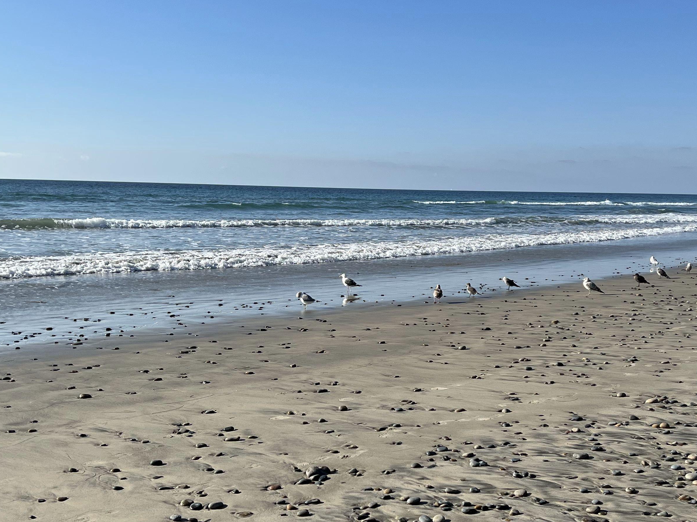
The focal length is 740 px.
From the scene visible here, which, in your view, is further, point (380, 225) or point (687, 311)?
point (380, 225)

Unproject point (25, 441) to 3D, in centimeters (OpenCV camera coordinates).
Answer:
(-290, 164, 667)

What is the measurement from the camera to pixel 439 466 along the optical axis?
5.90 meters

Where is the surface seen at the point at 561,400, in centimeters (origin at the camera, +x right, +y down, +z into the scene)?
(234, 153, 784)

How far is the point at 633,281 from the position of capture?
62.7ft

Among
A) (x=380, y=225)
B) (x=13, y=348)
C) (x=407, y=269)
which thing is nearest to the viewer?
(x=13, y=348)

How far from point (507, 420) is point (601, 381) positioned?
2084 millimetres

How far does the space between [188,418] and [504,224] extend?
130ft

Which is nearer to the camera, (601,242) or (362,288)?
(362,288)

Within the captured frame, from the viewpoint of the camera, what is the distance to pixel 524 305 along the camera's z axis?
15159mm

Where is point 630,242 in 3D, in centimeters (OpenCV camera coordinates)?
(1306, -85, 3371)

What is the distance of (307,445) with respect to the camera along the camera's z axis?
21.4 ft

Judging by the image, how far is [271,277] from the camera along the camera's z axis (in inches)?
782

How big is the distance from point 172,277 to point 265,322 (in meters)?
7.45

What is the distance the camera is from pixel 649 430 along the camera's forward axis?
22.0 feet

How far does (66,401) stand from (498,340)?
637 centimetres

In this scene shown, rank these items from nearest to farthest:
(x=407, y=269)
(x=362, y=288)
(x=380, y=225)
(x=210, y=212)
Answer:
(x=362, y=288) → (x=407, y=269) → (x=380, y=225) → (x=210, y=212)

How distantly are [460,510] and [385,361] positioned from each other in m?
4.96

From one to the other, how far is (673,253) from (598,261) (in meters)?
4.54

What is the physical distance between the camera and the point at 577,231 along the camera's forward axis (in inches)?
1596

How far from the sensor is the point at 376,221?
45.3 m

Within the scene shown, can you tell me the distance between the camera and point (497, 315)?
13872mm

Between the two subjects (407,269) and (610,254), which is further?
(610,254)
